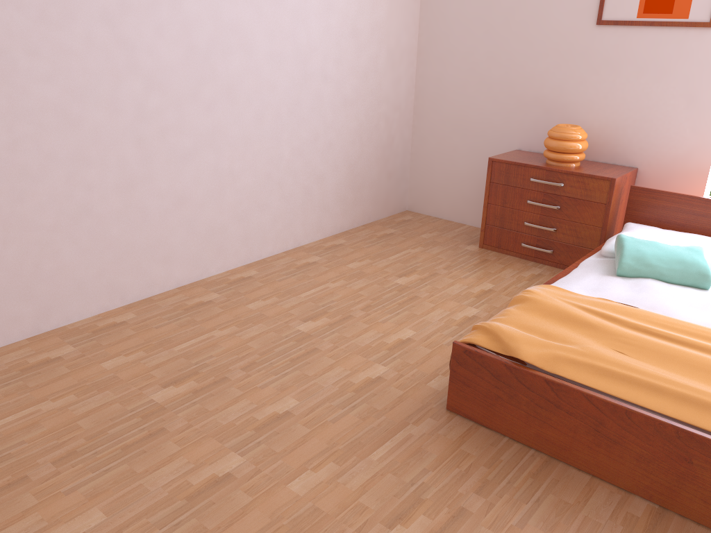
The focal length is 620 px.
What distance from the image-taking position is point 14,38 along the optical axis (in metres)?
2.47

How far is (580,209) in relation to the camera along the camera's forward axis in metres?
3.70

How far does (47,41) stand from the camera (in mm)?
2572

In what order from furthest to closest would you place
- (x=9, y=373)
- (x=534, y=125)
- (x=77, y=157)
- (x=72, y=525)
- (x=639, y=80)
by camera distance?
(x=534, y=125) → (x=639, y=80) → (x=77, y=157) → (x=9, y=373) → (x=72, y=525)

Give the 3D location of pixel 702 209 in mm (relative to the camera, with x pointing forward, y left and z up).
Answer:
(3420, -1926, 318)

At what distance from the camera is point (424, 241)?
4.31m

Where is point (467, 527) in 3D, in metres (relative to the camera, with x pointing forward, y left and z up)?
(1.83, -0.33, -0.78)

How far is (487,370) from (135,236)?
191 cm

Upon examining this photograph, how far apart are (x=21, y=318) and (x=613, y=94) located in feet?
11.5

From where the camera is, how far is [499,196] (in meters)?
4.02

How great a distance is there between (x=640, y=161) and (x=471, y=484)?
2.63 m

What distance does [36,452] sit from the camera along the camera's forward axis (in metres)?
2.09

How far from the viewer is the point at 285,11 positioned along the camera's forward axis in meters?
3.52

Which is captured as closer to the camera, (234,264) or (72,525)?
(72,525)

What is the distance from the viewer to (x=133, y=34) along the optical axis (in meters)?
2.85

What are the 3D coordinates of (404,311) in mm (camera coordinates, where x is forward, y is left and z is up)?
(3217, -256, -238)

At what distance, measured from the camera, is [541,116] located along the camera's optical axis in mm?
4119

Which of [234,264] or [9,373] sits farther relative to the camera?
[234,264]

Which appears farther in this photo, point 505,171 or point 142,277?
point 505,171

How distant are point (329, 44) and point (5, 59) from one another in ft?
6.39

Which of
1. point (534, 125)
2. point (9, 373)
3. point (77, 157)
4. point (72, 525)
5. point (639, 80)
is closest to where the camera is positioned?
point (72, 525)

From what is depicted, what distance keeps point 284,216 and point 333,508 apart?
7.68 ft

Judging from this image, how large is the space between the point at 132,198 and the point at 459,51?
256 cm
